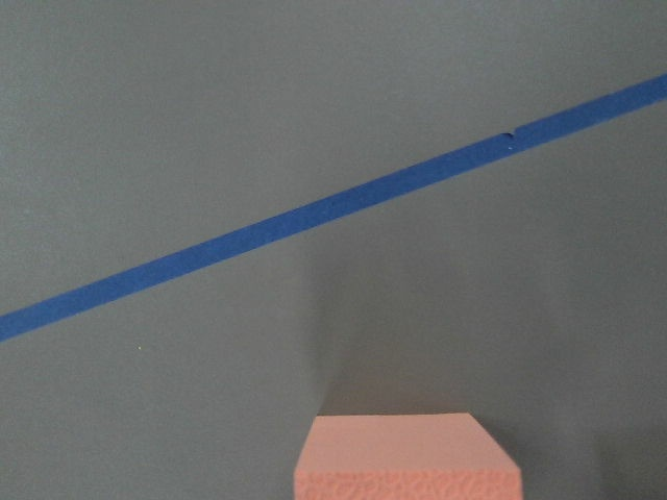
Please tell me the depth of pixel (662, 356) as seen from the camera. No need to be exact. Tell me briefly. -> It's roughly 191 mm from the lens.
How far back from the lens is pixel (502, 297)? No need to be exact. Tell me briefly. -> Maybe 196 mm.
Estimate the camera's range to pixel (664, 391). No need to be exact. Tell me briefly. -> It's 190 mm away.
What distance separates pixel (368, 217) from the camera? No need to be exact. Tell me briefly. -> The depth is 200 mm.
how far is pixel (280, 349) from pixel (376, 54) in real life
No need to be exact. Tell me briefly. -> It comes to 130 mm.
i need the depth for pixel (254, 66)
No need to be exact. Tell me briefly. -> I'd estimate 207 mm.
